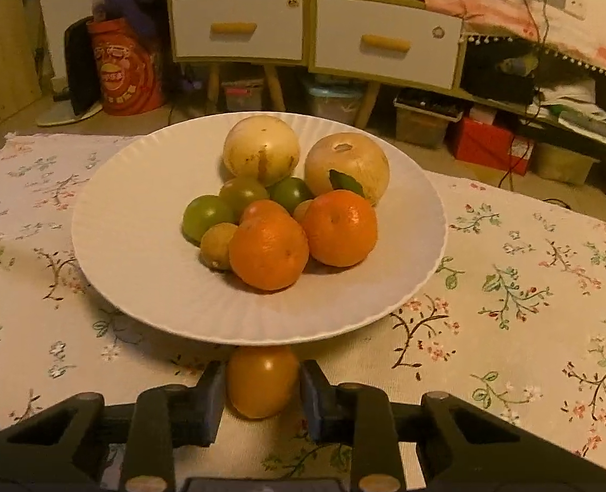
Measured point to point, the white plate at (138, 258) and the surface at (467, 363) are 17.6 cm apart.
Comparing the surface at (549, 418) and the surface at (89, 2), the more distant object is the surface at (89, 2).
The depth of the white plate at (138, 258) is 19.2 cm.
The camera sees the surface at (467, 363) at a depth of 18.0 cm.
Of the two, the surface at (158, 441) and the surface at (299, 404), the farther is the surface at (299, 404).
